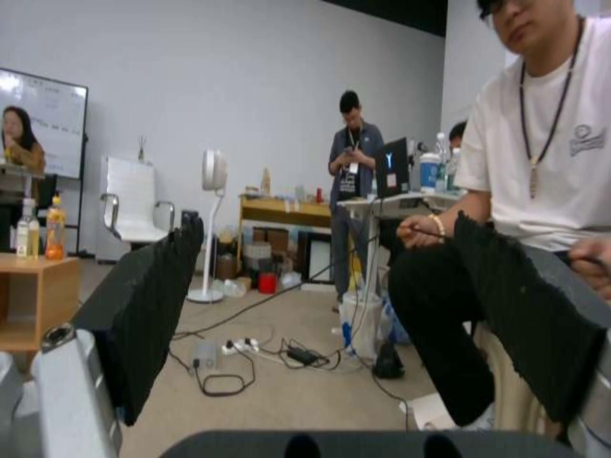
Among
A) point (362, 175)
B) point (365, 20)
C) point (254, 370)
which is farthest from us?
point (365, 20)

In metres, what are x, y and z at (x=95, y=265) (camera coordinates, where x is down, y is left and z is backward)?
(0.320, 2.368, -3.420)

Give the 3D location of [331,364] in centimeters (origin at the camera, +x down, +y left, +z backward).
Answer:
(56.6, -12.5, -170.1)

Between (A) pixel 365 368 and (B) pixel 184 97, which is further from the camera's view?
(B) pixel 184 97

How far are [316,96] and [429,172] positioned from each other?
3483mm

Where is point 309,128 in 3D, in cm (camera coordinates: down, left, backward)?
(-107.7, -1.8, -451.2)

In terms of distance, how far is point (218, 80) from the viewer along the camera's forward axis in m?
4.198

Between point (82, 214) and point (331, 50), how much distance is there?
146.90 inches

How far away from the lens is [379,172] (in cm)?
191.2

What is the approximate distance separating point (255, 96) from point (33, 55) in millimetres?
2625

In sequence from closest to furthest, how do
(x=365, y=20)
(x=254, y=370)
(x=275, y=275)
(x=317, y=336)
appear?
(x=254, y=370) < (x=317, y=336) < (x=275, y=275) < (x=365, y=20)

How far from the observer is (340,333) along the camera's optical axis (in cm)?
220.4

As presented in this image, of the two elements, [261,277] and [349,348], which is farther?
[261,277]

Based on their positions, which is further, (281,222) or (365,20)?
(365,20)

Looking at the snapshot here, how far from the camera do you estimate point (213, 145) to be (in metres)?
4.188

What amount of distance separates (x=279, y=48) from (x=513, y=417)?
4404mm

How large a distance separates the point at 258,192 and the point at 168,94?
1.692 m

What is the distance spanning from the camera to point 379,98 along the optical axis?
188.19 inches

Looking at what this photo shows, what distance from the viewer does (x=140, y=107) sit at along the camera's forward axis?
397.4 centimetres

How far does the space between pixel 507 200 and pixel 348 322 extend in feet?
3.687

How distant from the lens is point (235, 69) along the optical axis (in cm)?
424.6

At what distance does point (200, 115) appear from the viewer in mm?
4152

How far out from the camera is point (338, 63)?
461.1 centimetres
